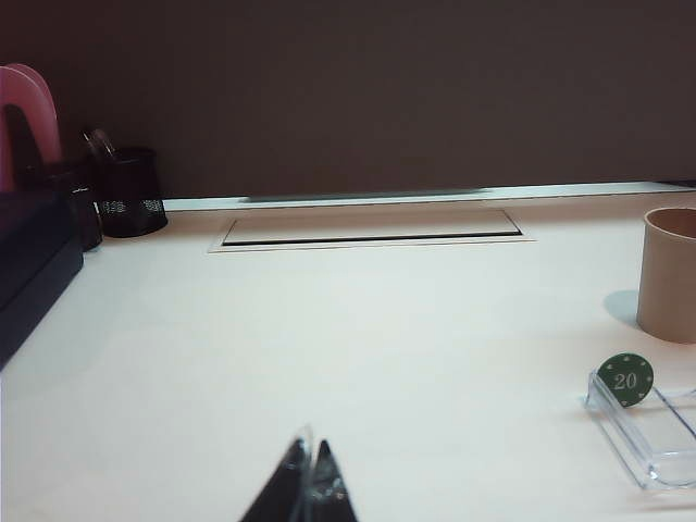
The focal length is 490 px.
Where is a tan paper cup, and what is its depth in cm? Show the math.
Position in the image: (668, 276)
Endpoints: (666, 208), (666, 339)
Span in the image = 339 − 208 = 131 px
True span ≈ 10.8 cm
Distance = focal length × true span / span in the image = 490 × 10.8 / 131 = 40.4 cm
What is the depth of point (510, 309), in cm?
45.3
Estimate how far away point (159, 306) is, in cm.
48.1
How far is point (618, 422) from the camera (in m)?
0.308
